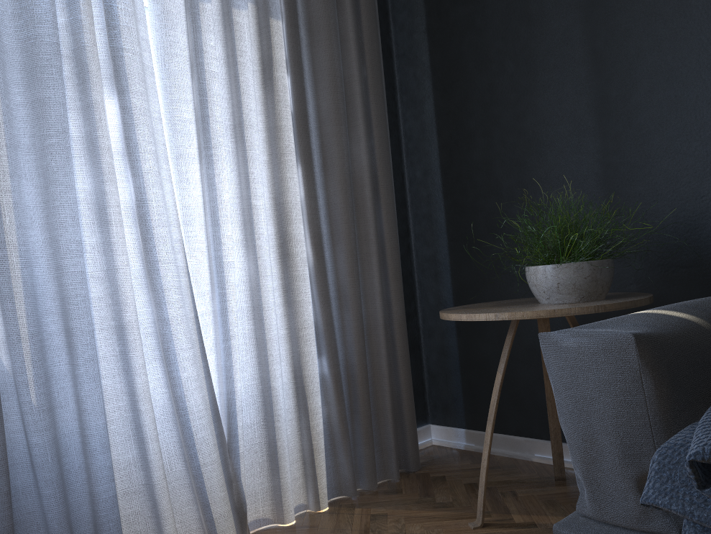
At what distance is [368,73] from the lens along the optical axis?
2.33 metres

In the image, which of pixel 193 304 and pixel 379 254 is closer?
pixel 193 304

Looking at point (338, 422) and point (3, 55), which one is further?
point (338, 422)

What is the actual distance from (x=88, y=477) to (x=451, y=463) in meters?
1.34

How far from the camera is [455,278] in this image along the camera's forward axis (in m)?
2.56

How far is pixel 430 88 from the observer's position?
2.60 m

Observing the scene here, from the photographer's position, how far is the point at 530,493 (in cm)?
201

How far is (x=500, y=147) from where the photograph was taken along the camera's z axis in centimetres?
237

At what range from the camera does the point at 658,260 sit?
197 cm

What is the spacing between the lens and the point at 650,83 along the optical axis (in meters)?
1.96

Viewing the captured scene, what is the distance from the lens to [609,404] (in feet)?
3.82

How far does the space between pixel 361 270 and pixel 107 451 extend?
104cm

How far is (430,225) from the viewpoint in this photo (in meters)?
2.64

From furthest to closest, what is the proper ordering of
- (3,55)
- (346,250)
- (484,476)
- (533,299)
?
(346,250) → (533,299) → (484,476) → (3,55)

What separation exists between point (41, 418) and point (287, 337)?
0.77 metres

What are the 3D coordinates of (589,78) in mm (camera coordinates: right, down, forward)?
(770, -617, 2104)

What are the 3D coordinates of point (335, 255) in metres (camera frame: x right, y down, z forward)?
(-0.07, -0.04, 2.20)

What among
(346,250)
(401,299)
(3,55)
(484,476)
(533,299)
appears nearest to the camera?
(3,55)

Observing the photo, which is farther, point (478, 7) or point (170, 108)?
point (478, 7)

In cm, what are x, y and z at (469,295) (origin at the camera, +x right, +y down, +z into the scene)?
(45, 11, 252)

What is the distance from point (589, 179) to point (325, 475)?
130 cm

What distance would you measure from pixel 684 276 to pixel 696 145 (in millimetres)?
389

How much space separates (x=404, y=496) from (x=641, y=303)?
3.24 ft
